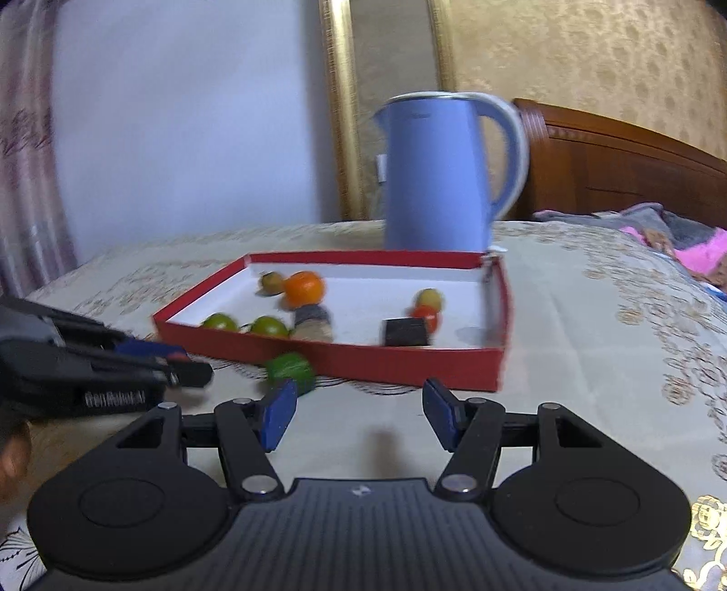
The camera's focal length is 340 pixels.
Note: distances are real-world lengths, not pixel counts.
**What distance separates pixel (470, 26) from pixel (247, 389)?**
It's about 131.3 cm.

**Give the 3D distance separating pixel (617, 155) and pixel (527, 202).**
roughly 52.9 cm

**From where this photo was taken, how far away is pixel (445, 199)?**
It's 40.1 cm away.

